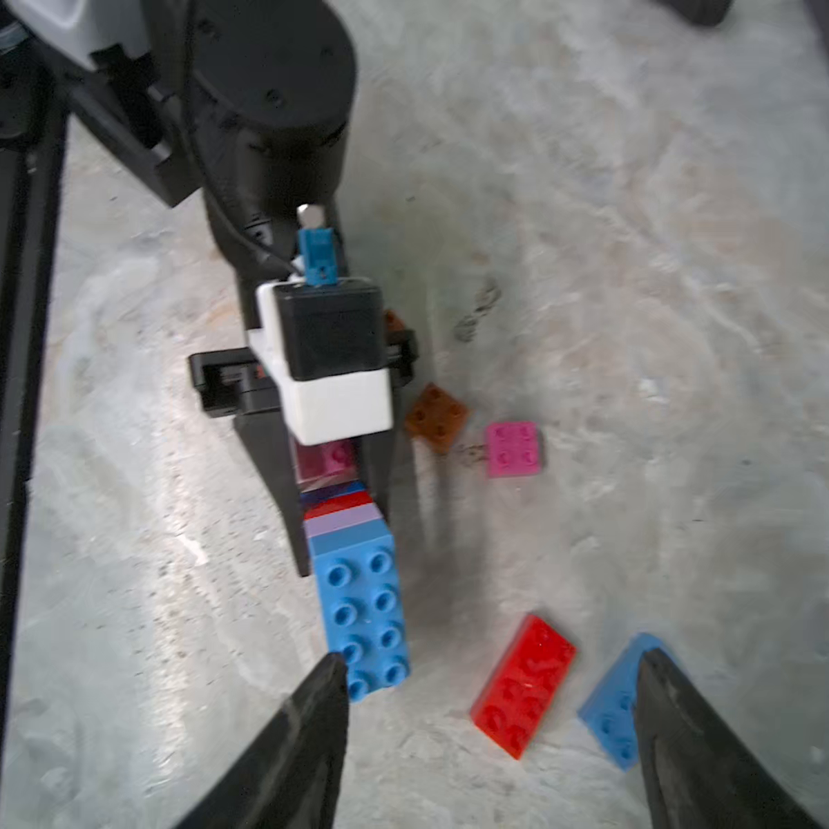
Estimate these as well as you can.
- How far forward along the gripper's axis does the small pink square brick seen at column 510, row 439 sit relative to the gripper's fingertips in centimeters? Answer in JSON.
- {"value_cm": 19.1}
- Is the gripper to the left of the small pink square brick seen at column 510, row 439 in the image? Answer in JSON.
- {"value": true}
